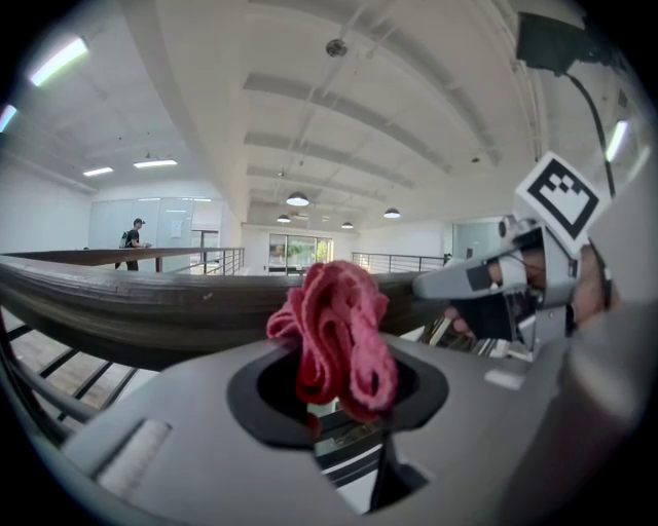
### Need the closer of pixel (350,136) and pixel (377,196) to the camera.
Pixel (350,136)

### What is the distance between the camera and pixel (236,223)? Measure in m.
5.2 meters

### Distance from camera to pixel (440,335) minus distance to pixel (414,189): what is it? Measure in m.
-2.1 meters

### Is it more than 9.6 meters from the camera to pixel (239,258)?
Nope

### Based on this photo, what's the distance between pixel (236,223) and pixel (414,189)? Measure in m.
6.7 meters

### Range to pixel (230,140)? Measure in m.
2.0 meters

